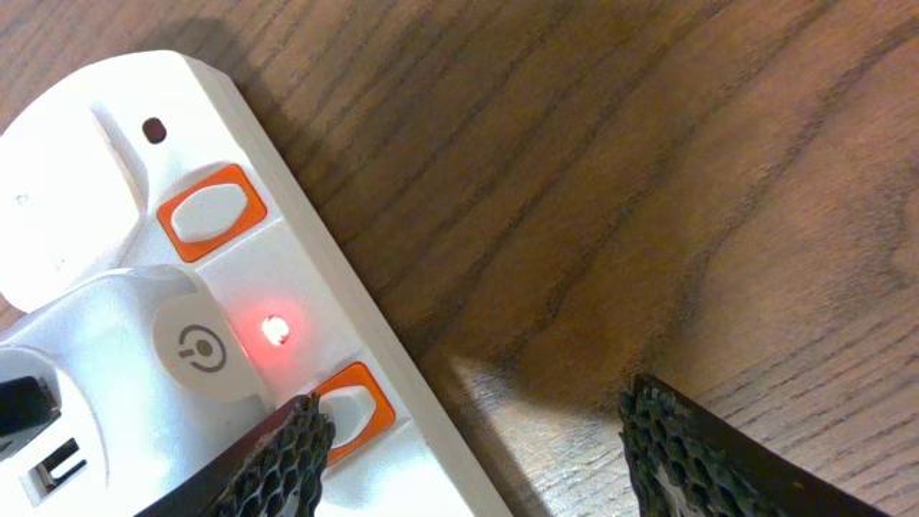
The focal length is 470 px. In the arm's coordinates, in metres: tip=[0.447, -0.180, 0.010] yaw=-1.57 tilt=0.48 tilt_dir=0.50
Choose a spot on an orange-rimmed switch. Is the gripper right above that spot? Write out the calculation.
Orange-rimmed switch: pixel (359, 402)
Going straight down, the gripper lands at: (477, 392)
Offset right in the image ~ -0.022 m
Offset up in the image ~ 0.002 m
Image right, in the arm's axes = (cos(yaw), sin(yaw)) = (cos(-1.57), sin(-1.57)) = (0.001, -1.000)
Image up, in the arm's axes = (-sin(yaw), cos(yaw)) = (1.000, 0.001)
Move = offset right * image right + offset up * image up = -0.022 * (0.001, -1.000) + 0.002 * (1.000, 0.001) = (0.002, 0.022) m
Goal = tip + move = (0.447, -0.180) + (0.002, 0.022) = (0.449, -0.158) m
Length of the move = sqrt(0.002**2 + 0.022**2) = 0.022 m
Lined up (within 0.02 m)? 0.022 >= 0.02, so no
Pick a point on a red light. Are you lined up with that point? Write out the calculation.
Red light: pixel (273, 329)
Going straight down, the gripper lands at: (477, 392)
Offset right in the image ~ -0.041 m
Offset up in the image ~ 0.018 m
Image right, in the arm's axes = (cos(yaw), sin(yaw)) = (cos(-1.57), sin(-1.57)) = (0.001, -1.000)
Image up, in the arm's axes = (-sin(yaw), cos(yaw)) = (1.000, 0.001)
Move = offset right * image right + offset up * image up = -0.041 * (0.001, -1.000) + 0.018 * (1.000, 0.001) = (0.018, 0.041) m
Goal = tip + move = (0.447, -0.180) + (0.018, 0.041) = (0.465, -0.139) m
Length of the move = sqrt(0.018**2 + 0.041**2) = 0.045 m
Lined up (within 0.02 m)? 0.045 >= 0.02, so no
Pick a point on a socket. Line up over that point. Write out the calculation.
Socket: pixel (129, 171)
Going straight down, the gripper lands at: (477, 392)
Offset right in the image ~ -0.077 m
Offset up in the image ~ 0.054 m
Image right, in the arm's axes = (cos(yaw), sin(yaw)) = (cos(-1.57), sin(-1.57)) = (0.001, -1.000)
Image up, in the arm's axes = (-sin(yaw), cos(yaw)) = (1.000, 0.001)
Move = offset right * image right + offset up * image up = -0.077 * (0.001, -1.000) + 0.054 * (1.000, 0.001) = (0.054, 0.077) m
Goal = tip + move = (0.447, -0.180) + (0.054, 0.077) = (0.501, -0.103) m
Length of the move = sqrt(0.054**2 + 0.077**2) = 0.094 m
Already lined up (within 0.02 m)? 0.094 >= 0.02, so no
